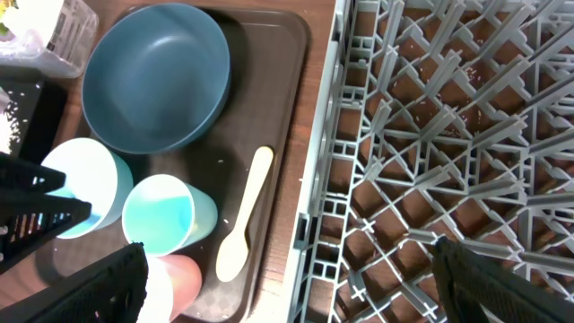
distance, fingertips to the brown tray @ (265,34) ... 365 millimeters
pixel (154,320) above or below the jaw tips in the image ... below
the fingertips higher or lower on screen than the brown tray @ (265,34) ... lower
